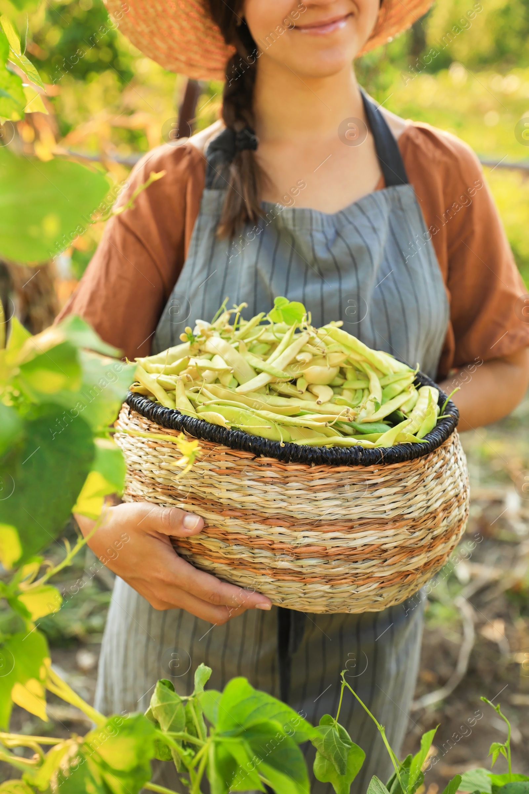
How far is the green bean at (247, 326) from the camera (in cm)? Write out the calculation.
Opposite edges: (234, 339), (264, 313)
Physical size: about 3.9 cm
Size in pixels = sqrt((264 - 234)^2 + (339 - 313)^2) = 40 px
Focal length: about 630 px
Depth = focal length * physical size / size in pixels = 630 * 3.9 / 40 = 61.4 cm
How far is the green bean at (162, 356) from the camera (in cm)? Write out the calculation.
Opposite edges: (135, 361), (189, 343)
Physical size: about 5.4 cm
Size in pixels = sqrt((189 - 135)^2 + (361 - 343)^2) = 57 px
Depth = focal length * physical size / size in pixels = 630 * 5.4 / 57 = 59.7 cm
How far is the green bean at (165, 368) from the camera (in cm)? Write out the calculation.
Opposite edges: (141, 364), (189, 360)
Physical size: about 4.4 cm
Size in pixels = sqrt((189 - 141)^2 + (364 - 360)^2) = 48 px
Depth = focal length * physical size / size in pixels = 630 * 4.4 / 48 = 57.8 cm
